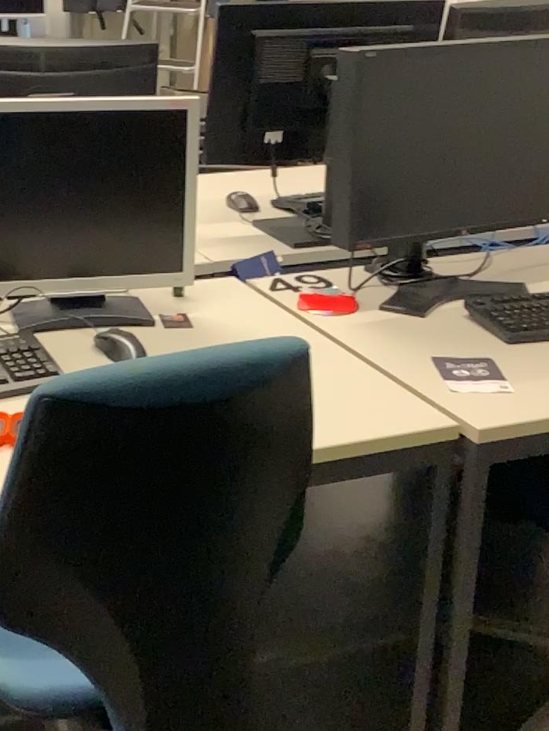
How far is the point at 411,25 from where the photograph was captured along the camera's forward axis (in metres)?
2.88

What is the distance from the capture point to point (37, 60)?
8.97 ft

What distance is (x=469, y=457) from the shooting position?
1.94m

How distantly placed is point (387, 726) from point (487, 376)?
736 mm

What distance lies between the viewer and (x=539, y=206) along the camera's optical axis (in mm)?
2550

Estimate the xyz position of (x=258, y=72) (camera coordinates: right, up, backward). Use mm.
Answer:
(-35, 658, -2789)

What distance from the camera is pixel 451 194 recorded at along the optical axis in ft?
7.93

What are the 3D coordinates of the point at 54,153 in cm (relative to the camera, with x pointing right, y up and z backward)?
(-38, 37, -214)

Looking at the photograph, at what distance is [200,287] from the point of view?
2469 mm

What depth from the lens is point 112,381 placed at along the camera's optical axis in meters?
1.29

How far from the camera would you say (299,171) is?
3.01 m

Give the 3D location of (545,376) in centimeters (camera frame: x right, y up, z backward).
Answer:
(45, -2, -211)

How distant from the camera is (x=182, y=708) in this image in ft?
4.69

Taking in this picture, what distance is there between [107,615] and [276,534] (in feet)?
0.77
